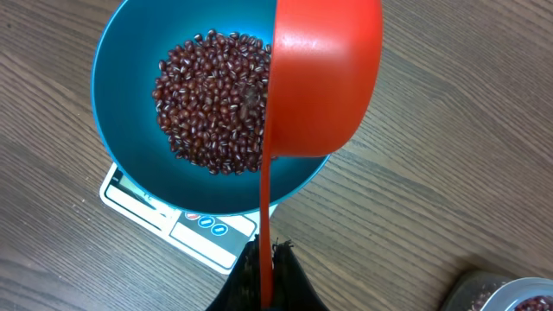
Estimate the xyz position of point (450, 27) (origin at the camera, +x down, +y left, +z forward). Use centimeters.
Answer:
(-12.9, -17.9, 28.1)

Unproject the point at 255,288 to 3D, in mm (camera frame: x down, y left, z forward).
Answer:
(31, 4, 64)

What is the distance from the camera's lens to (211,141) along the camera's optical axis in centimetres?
22.9

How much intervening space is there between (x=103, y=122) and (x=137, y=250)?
6.15 inches

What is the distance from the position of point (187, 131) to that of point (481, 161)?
288 mm

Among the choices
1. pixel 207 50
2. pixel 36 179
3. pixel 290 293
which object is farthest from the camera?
pixel 36 179

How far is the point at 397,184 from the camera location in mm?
281

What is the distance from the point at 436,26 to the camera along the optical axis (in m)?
0.281

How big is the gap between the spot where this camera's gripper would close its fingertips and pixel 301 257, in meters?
0.200

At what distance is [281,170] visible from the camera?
0.717 feet

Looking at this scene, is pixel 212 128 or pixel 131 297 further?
pixel 131 297

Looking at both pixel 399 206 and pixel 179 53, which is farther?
pixel 399 206

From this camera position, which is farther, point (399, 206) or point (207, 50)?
point (399, 206)

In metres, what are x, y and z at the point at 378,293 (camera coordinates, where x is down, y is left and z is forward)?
(0.140, -0.106, 0.281)

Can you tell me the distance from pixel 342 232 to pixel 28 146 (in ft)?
1.076

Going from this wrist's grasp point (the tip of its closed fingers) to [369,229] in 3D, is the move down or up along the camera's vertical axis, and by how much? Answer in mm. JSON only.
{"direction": "down", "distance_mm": 40}

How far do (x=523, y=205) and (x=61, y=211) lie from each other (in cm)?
46.7

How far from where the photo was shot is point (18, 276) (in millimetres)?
280

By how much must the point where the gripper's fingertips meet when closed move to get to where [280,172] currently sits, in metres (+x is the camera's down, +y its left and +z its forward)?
(-0.021, -0.005, 0.123)

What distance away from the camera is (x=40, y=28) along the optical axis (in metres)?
0.280

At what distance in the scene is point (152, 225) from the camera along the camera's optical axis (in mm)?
265

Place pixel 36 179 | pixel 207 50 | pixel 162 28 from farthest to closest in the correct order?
pixel 36 179
pixel 207 50
pixel 162 28

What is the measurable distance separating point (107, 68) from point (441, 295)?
357mm

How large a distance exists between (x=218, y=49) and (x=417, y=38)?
0.200 metres

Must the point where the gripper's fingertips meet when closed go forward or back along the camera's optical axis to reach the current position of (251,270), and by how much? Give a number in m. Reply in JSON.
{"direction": "back", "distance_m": 0.023}

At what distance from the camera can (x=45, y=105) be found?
280 millimetres

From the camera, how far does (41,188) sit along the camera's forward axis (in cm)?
28.0
